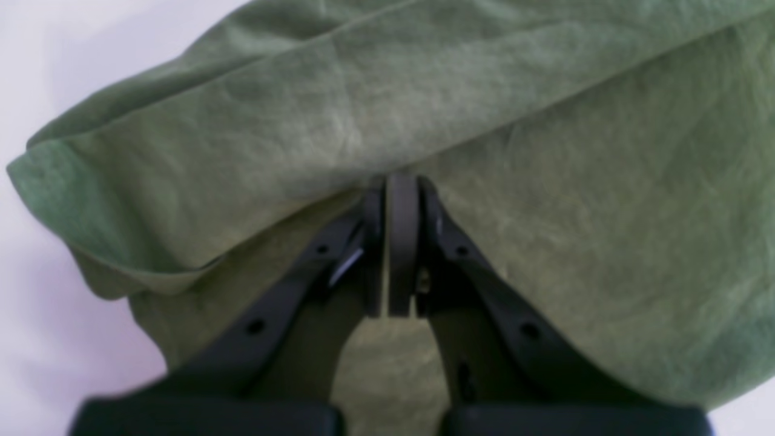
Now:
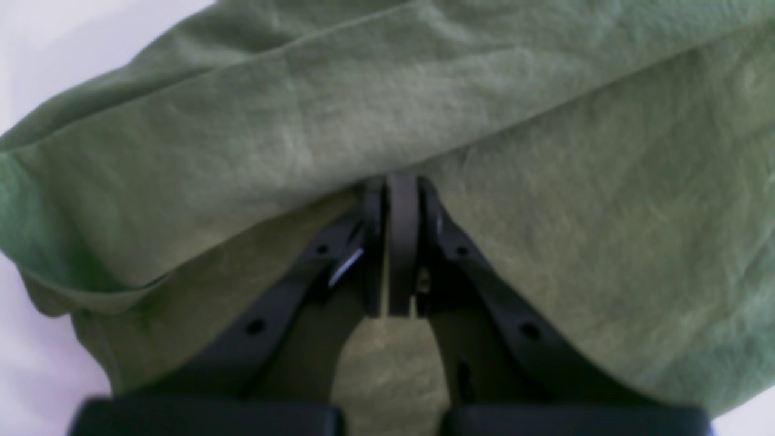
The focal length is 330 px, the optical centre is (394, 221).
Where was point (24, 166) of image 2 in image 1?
[79, 153]
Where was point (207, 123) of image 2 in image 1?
[256, 109]
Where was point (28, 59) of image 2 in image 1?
[79, 53]
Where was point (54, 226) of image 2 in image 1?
[113, 209]
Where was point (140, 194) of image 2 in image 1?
[192, 178]
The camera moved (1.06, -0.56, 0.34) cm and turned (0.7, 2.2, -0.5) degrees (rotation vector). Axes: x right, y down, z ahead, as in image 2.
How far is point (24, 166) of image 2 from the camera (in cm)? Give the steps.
Same point in image 1: (79, 153)
Lens distortion: too large to triangulate
Depth by eye ≈ 11.1 cm
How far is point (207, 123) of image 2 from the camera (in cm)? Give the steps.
Same point in image 1: (256, 109)
Lens distortion: small
With the camera's turn undone = (256, 109) rotated by (-0.7, -2.2, 0.5) degrees = (242, 110)
Shift in x = 242 - 207 = 35 px
Pixels from centre = 242 - 394 = -152 px
Depth = (focal length * move right - pixels from centre * move ahead) / shift = (330 * 1.06 - (-152) * 0.34) / 35 = (349.8 - (-51.68)) / 35 = 401.48 / 35 = 11.5 cm
